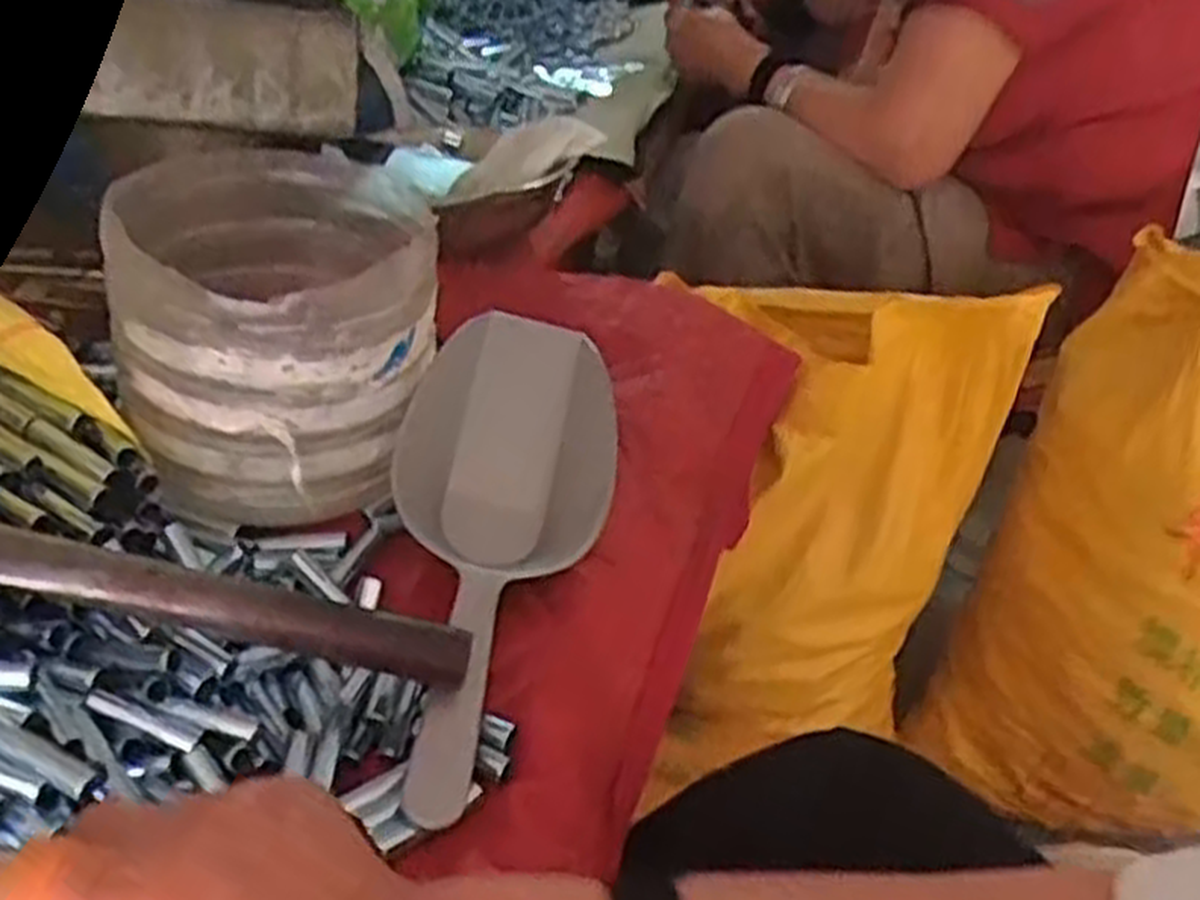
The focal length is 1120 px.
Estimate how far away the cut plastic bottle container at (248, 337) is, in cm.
57.3
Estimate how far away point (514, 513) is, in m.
0.52
